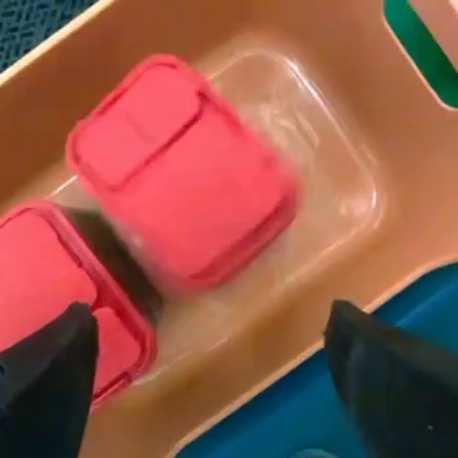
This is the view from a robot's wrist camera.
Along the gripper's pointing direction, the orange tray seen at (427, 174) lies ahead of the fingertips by 9.1 centimeters.
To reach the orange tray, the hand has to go right.
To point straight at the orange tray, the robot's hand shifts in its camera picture up.
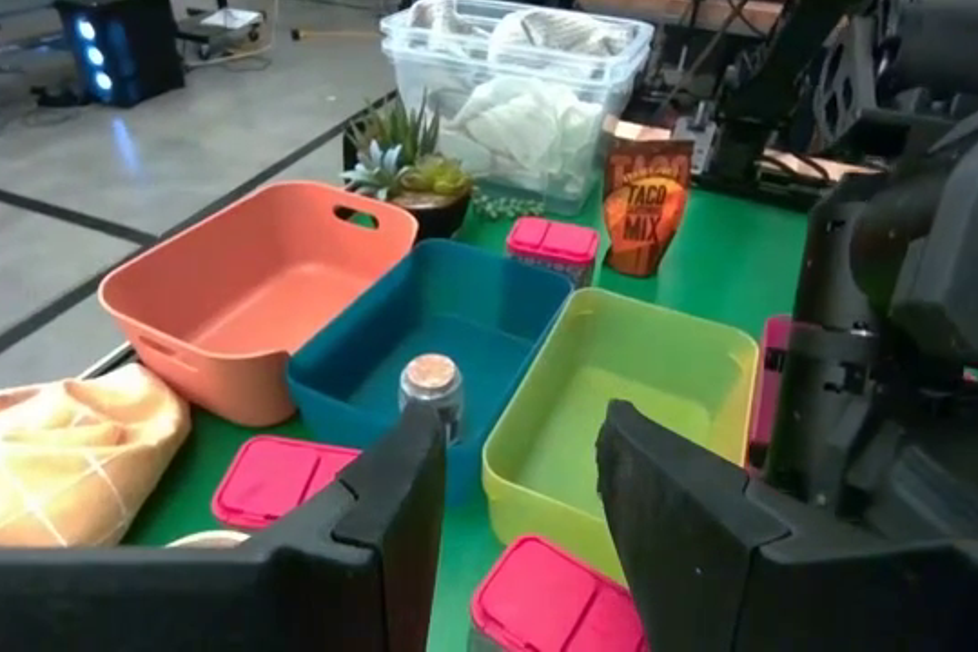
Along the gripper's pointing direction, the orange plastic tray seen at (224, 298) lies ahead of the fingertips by 36.8 centimeters.
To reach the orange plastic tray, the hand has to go left.
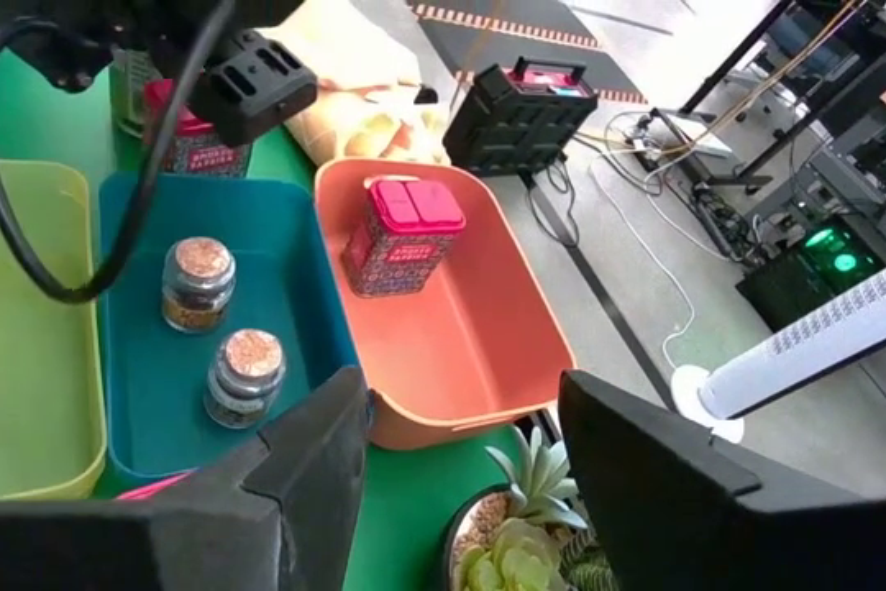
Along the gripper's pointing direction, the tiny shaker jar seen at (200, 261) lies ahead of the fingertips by 19.4 centimeters.
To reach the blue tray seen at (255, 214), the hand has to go left.
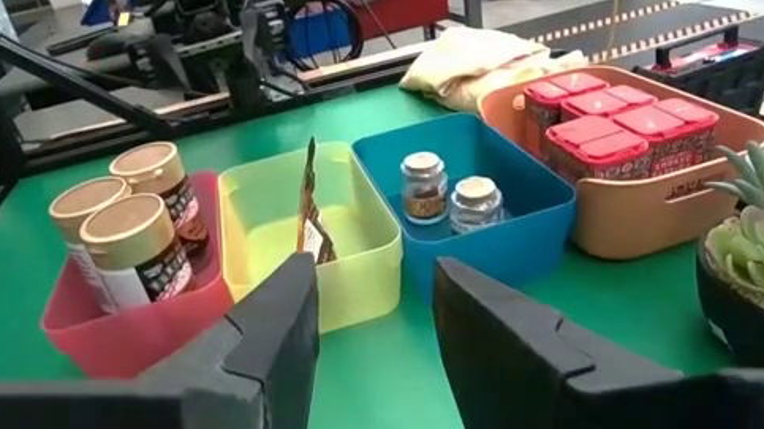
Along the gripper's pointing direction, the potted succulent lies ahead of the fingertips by 13.2 centimeters.
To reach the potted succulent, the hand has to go right.
